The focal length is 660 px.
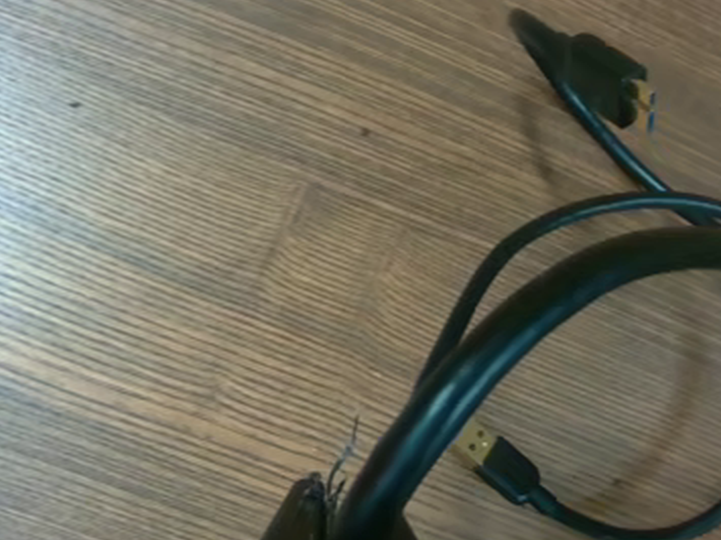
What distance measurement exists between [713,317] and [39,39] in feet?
0.860

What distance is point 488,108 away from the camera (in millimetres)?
246

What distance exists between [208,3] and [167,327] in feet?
0.374

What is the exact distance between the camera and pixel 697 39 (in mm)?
267

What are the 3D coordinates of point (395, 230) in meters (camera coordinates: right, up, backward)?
(0.012, 0.014, -0.233)

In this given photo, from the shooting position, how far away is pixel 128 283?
0.701 ft

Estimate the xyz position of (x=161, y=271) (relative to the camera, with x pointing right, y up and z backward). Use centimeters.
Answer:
(-6.6, 0.0, -21.6)

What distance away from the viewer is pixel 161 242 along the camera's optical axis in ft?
0.713

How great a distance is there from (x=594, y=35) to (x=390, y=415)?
0.540 feet

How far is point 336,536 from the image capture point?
0.076 metres

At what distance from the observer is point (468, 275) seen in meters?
0.236

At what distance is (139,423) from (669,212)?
0.207 meters

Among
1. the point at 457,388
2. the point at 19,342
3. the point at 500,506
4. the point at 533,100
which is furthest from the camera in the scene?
the point at 533,100

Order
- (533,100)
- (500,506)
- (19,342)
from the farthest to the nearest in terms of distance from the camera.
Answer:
(533,100) > (500,506) > (19,342)

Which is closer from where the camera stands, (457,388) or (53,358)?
(457,388)

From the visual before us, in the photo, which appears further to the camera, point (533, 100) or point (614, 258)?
point (533, 100)

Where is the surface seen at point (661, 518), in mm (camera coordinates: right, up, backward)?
(109, -90, -238)

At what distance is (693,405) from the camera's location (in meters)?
0.246

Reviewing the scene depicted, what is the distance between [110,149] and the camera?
8.58 inches

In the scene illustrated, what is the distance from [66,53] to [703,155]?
0.238 m

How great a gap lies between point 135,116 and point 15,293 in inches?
2.74

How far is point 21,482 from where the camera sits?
20.0cm

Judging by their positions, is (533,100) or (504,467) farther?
(533,100)
